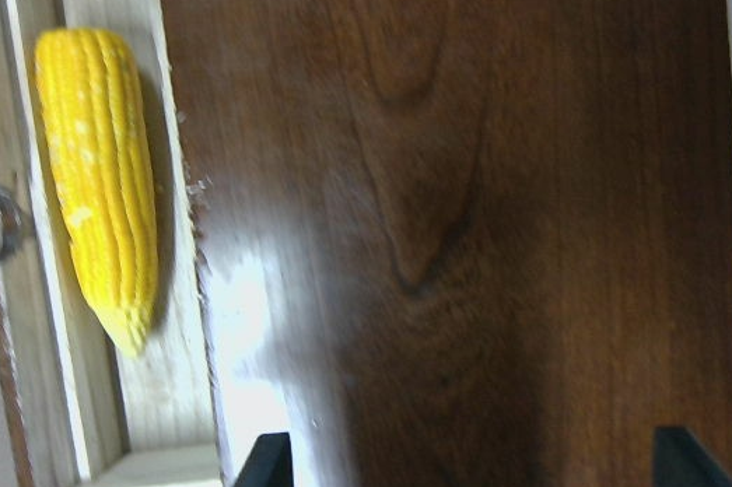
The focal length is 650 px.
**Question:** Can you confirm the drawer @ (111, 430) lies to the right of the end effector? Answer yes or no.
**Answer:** No.

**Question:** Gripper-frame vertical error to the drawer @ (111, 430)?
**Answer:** Down by 0.093 metres.

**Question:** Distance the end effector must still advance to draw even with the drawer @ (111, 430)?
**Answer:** 0.211 metres.

